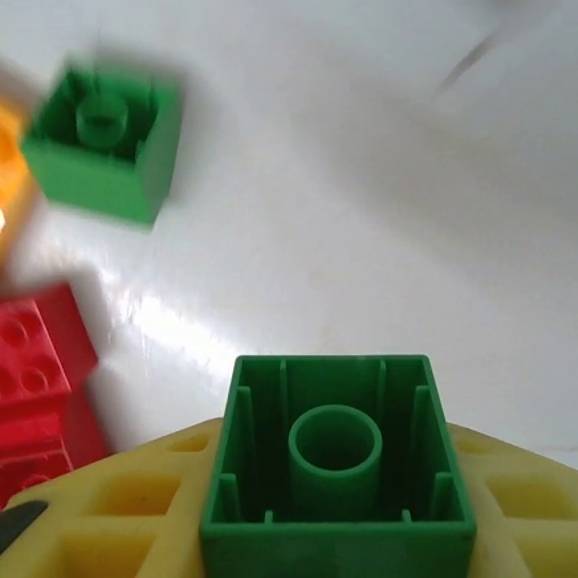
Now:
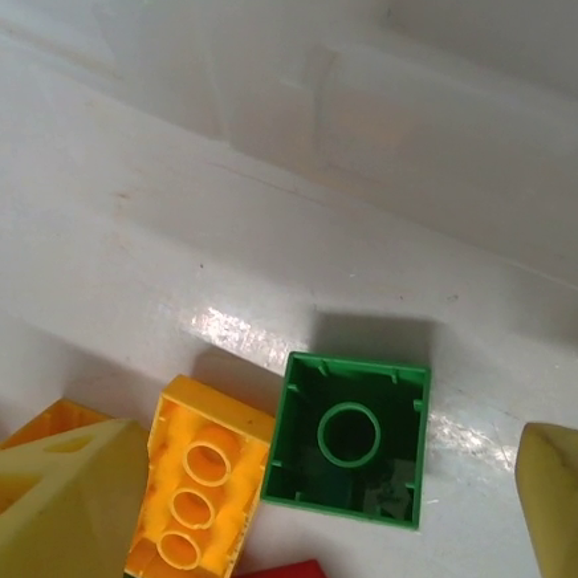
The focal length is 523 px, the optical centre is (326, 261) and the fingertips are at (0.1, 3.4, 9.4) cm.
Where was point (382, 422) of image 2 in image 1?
[131, 116]
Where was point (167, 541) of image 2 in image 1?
out of view
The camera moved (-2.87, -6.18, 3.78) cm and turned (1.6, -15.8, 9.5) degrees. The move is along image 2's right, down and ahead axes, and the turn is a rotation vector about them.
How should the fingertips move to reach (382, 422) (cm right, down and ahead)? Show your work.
Same point in image 1: (131, 116)
Lens distortion: small
Corrected for the turn = (131, 116) rotated by (-1.6, 15.8, -9.5) degrees = (265, 161)
Shift in y = 161 − 422 = -261 px
Pixels from centre = 161 − 261 = -100 px
Depth = (focal length × move down − pixels from centre × move ahead) / shift = (523 × (-6.18) − (-100) × 3.78) / (-261) = (-3232.14 − (-378)) / (-261) = -2854.14 / (-261) = 10.9 cm
Right of the camera = (x − centre x) × depth / focal length = (382 − 326) × 10.9 / 523 = 1.2 cm
Down from the camera = (y − centre y) × depth / focal length = (422 − 261) × 10.9 / 523 = 3.4 cm
From the fingertips = (right, down, depth) − fingertips = (1.2, 3.4, 10.9) − (0.1, 3.4, 9.4) = (1.1, 0.0, 1.5) cm
Between the fingers? maybe
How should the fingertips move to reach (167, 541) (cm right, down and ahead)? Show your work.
Same point in image 1: out of view, so can't triangulate
Depth ≈ 14.0 cm
Right of the camera = (x − centre x) × depth / focal length = (167 − 326) × 14.0 / 523 = -4.3 cm
Down from the camera = (y − centre y) × depth / focal length = (541 − 261) × 14.0 / 523 = 7.5 cm
From the fingertips = (right, down, depth) − fingertips = (-4.3, 7.5, 14.0) − (0.1, 3.4, 9.4) = (-4.4, 4.1, 4.6) cm
Between the fingers? no
